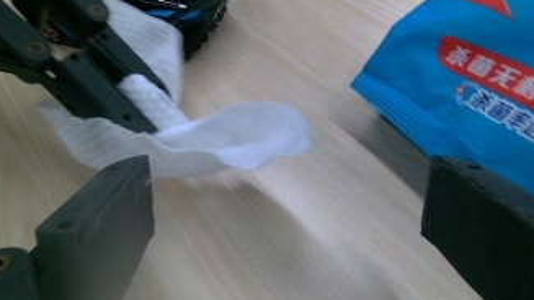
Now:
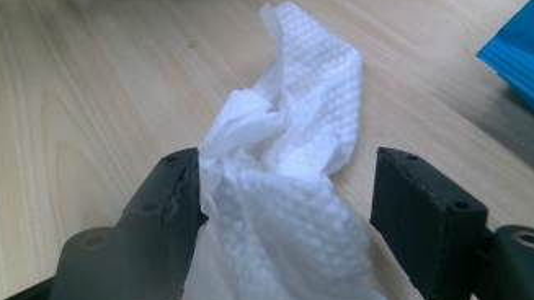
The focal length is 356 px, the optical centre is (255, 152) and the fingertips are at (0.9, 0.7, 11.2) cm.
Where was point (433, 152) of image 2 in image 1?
[322, 164]
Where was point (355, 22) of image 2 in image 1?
[270, 55]
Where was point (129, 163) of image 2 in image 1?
[69, 182]
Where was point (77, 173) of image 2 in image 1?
[22, 193]
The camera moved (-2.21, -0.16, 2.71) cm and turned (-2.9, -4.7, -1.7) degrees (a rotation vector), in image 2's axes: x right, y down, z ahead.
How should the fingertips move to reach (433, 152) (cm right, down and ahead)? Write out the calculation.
Same point in image 1: (322, 164)
Lens distortion: small
Corrected for the turn = (322, 164) rotated by (2.9, 4.7, 1.7) degrees = (353, 148)
Shift in x = 353 - 433 = -80 px
Pixels from centre = 353 - 255 = 98 px
Depth = (focal length * move right - pixels from centre * move ahead) / shift = (356 * (-2.21) - 98 * 2.71) / (-80) = (-786.76 - 265.58) / (-80) = -1052.34 / (-80) = 13.2 cm
Right of the camera = (x - centre x) * depth / focal length = (433 - 255) * 13.2 / 356 = 6.6 cm
Down from the camera = (y - centre y) * depth / focal length = (152 - 152) * 13.2 / 356 = 0.0 cm
Offset = (right, down, depth) - fingertips = (6.6, 0.0, 13.2) - (0.9, 0.7, 11.2) = (5.7, -0.7, 2.0) cm
Would the fingertips close on that exact spot? no
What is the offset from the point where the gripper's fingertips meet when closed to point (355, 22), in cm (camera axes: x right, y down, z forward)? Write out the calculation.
Same point in image 1: (270, 55)
Lens distortion: small
Corrected for the turn = (270, 55) rotated by (2.9, 4.7, 1.7) degrees = (303, 36)
Shift in x = 303 - 355 = -52 px
Pixels from centre = 303 - 255 = 48 px
Depth = (focal length * move right - pixels from centre * move ahead) / shift = (356 * (-2.21) - 48 * 2.71) / (-52) = (-786.76 - 130.08) / (-52) = -916.84 / (-52) = 17.6 cm
Right of the camera = (x - centre x) * depth / focal length = (355 - 255) * 17.6 / 356 = 4.9 cm
Down from the camera = (y - centre y) * depth / focal length = (22 - 152) * 17.6 / 356 = -6.4 cm
Offset = (right, down, depth) - fingertips = (4.9, -6.4, 17.6) - (0.9, 0.7, 11.2) = (4.0, -7.1, 6.4) cm
Would the fingertips close on that exact spot? no
